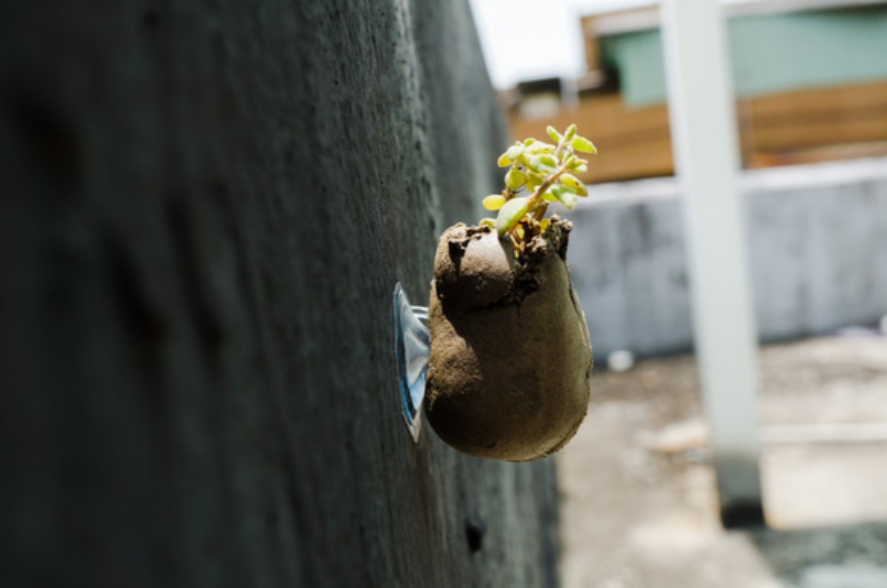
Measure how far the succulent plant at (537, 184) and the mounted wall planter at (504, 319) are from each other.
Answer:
about 4.5cm
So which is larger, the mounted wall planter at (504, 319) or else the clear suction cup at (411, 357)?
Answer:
the mounted wall planter
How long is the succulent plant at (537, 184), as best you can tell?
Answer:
about 4.1cm
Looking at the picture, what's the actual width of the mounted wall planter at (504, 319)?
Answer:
about 6.2cm
